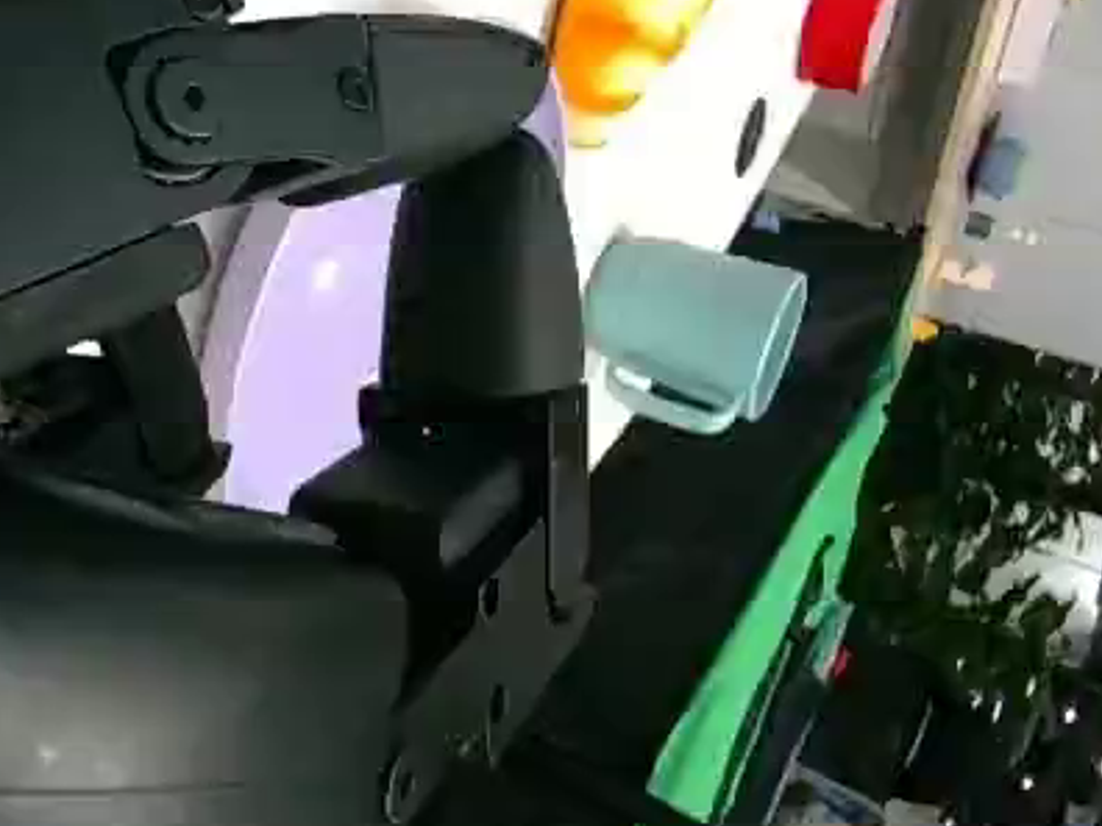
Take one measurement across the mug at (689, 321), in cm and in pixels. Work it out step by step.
Physical size ~ 8.9 cm
Opposite edges: (665, 424), (707, 251)
Size in pixels = sqrt((707 - 665)**2 + (424 - 251)**2) = 178 px
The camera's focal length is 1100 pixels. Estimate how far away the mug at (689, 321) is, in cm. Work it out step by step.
Distance from the camera = focal length * physical size / size in pixels = 1100 * 8.9 / 178 = 55.0 cm
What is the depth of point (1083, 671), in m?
4.281
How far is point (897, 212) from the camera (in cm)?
223.7
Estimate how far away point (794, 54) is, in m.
0.794
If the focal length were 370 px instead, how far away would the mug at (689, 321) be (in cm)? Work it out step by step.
Distance from the camera = focal length * physical size / size in pixels = 370 * 8.9 / 178 = 18.5 cm
